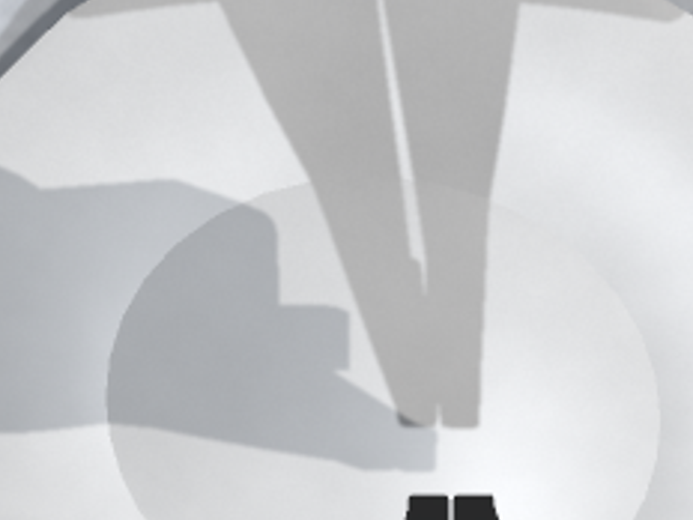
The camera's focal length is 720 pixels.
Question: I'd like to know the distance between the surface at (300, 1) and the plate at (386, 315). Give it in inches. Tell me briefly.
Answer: About 2.6 inches, straight-line.

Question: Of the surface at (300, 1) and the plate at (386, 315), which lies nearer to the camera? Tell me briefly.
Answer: Pretty sure it's the surface at (300, 1).

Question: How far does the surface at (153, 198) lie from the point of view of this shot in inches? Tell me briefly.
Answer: Estimated at 5.6 inches.

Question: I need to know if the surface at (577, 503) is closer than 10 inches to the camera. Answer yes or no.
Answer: yes

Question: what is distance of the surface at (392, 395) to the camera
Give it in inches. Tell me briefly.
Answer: 6.1 inches from the camera.

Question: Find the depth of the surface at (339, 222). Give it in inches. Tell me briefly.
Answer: The depth is 5.7 inches.

